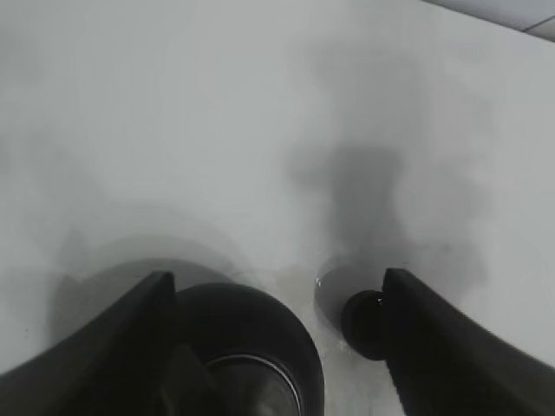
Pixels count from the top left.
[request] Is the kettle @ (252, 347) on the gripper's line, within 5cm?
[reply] Nope
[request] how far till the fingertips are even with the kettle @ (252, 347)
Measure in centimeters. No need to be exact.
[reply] Roughly 10cm
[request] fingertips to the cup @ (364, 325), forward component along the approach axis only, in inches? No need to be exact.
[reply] Roughly 7in
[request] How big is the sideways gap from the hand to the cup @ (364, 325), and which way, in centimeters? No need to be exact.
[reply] Right 8cm
